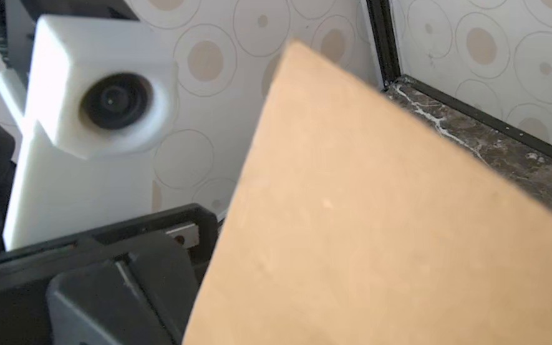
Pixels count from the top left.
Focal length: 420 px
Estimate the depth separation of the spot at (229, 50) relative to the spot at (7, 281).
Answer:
568 mm
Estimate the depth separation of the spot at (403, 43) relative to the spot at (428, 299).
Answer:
753 mm
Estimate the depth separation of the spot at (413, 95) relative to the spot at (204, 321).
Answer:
678 mm
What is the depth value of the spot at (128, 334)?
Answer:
132 mm
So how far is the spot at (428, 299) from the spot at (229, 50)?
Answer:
680 mm
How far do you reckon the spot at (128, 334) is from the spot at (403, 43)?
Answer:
796 mm
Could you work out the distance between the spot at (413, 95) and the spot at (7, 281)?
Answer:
757 mm
